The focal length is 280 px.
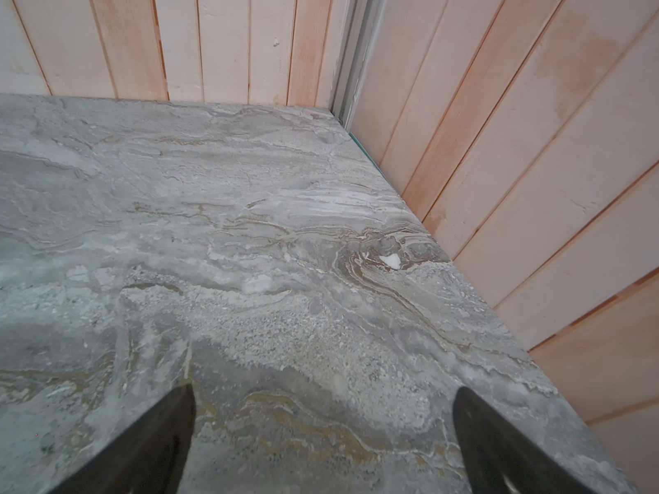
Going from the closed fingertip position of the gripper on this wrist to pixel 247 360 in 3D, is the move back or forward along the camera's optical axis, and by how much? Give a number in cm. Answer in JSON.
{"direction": "forward", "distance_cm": 8.7}

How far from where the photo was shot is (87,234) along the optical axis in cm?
21.7

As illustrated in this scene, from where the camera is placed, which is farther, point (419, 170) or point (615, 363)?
point (419, 170)

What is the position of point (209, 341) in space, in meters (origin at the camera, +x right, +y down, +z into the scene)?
(-0.081, 0.060, 0.185)

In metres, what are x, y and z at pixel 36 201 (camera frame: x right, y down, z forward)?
(-0.247, -0.035, 0.226)

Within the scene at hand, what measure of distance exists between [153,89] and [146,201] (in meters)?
0.208

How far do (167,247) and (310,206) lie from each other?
14.4 cm

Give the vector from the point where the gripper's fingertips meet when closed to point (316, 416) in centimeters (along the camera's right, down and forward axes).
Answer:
(-0.7, 4.8, 7.5)

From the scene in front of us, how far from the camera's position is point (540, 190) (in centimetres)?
25.2

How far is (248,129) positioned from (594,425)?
47.5cm

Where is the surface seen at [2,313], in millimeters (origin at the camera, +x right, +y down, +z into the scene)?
(-203, 39, 167)

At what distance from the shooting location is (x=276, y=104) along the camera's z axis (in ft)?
1.483

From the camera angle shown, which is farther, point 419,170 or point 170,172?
point 419,170

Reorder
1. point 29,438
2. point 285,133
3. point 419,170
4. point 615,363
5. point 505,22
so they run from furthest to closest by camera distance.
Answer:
point 285,133 → point 419,170 → point 505,22 → point 615,363 → point 29,438

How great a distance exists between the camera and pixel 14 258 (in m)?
0.190

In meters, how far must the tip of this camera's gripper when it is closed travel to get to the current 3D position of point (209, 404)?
0.102

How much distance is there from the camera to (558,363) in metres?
0.260

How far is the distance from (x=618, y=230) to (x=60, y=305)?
399 millimetres

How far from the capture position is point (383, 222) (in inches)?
12.46

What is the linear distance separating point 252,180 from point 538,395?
0.317 metres

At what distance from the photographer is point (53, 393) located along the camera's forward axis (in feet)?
0.484

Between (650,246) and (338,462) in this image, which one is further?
(650,246)

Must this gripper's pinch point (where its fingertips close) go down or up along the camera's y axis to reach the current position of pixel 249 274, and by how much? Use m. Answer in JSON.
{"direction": "up", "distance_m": 0.029}

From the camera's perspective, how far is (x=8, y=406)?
140 mm

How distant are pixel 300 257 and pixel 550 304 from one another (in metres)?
0.234

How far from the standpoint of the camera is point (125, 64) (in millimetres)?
336

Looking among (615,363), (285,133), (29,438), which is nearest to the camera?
(29,438)
